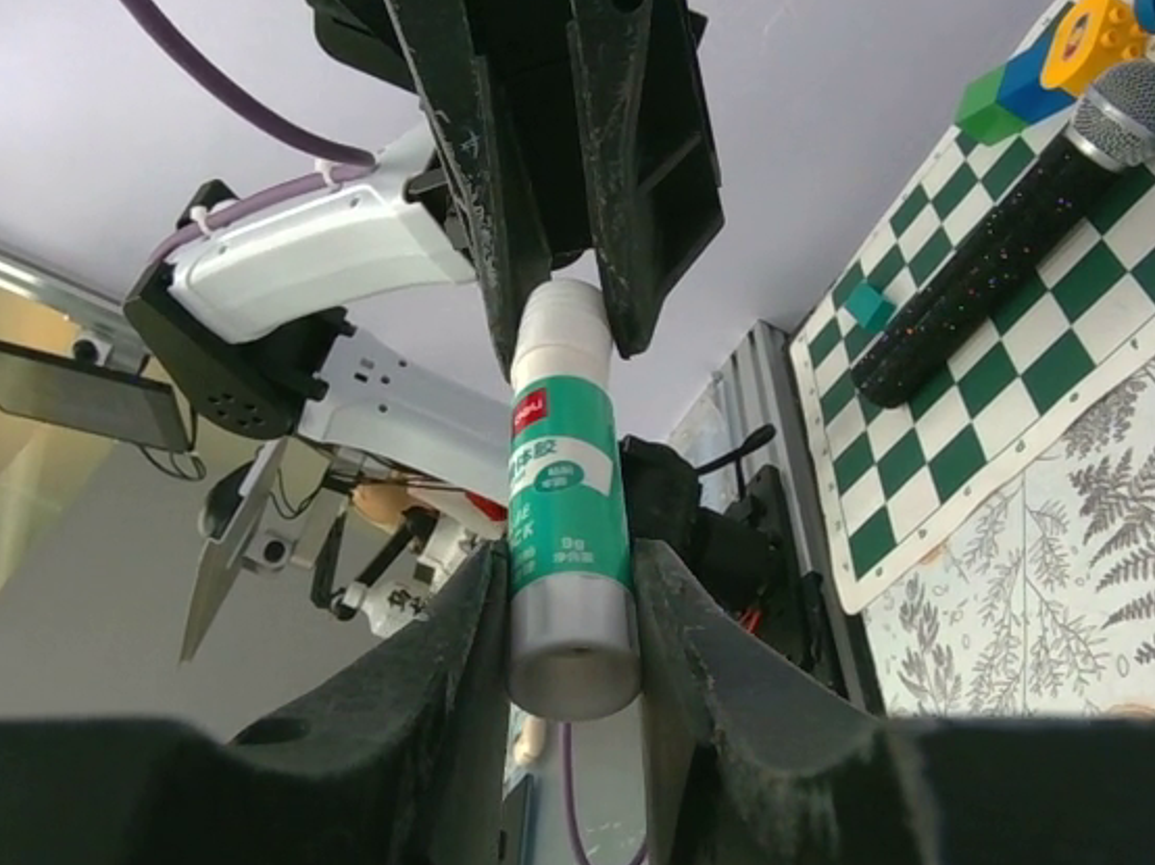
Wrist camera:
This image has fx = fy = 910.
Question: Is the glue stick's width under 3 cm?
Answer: Yes.

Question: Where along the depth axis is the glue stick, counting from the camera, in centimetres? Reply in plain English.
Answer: From the viewpoint of this photo, the glue stick is 12 cm away.

